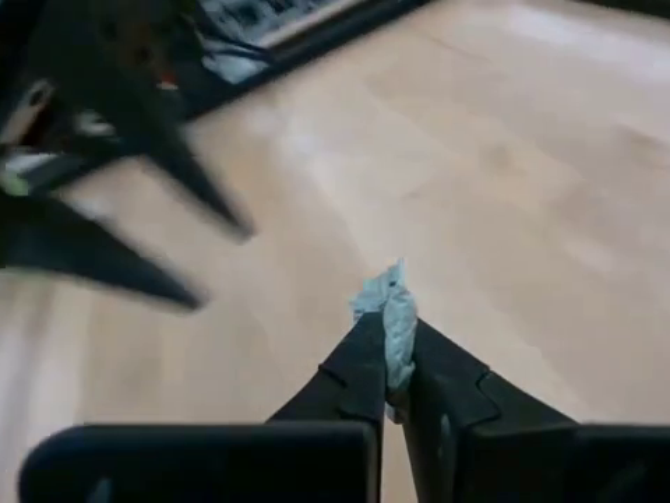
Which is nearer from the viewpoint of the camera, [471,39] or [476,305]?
[476,305]

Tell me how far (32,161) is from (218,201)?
0.512 metres

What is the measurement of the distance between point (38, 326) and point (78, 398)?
0.350 ft

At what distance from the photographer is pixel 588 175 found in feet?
0.863

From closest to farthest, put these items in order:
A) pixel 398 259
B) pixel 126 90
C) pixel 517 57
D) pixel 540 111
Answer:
pixel 126 90
pixel 398 259
pixel 540 111
pixel 517 57

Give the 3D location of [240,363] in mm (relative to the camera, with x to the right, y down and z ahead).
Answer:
(-53, 64, 256)

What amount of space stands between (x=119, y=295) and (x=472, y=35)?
1.313 ft

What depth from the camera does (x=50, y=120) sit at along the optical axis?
0.150 meters

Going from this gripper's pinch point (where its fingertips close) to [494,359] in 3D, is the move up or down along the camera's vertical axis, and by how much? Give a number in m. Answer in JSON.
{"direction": "down", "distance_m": 0.031}

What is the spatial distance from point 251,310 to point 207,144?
261mm

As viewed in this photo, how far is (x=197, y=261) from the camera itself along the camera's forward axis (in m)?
0.339

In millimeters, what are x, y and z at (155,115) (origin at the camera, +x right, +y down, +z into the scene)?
(-51, -39, 129)

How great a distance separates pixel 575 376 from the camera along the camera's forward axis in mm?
187

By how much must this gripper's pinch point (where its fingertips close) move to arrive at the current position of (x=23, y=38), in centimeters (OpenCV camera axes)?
(-9.9, -7.8, 1.7)

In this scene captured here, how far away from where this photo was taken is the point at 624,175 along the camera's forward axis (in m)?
0.253

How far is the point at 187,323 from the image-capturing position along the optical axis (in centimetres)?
29.6

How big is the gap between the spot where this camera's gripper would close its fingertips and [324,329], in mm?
147

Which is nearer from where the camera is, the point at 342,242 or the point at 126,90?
the point at 126,90

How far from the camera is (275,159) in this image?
40.4 cm

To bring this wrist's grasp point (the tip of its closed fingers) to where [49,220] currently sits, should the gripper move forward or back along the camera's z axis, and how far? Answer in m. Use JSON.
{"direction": "forward", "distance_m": 0.027}

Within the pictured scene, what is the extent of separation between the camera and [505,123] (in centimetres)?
32.5

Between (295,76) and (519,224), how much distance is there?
1.203 ft

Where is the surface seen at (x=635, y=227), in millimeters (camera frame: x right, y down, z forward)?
(155, -13, 228)

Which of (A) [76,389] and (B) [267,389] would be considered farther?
(A) [76,389]

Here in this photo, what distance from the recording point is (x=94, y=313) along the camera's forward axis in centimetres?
33.9

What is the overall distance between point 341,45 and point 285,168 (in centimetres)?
23.8

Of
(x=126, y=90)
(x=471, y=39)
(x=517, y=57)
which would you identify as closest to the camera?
(x=126, y=90)
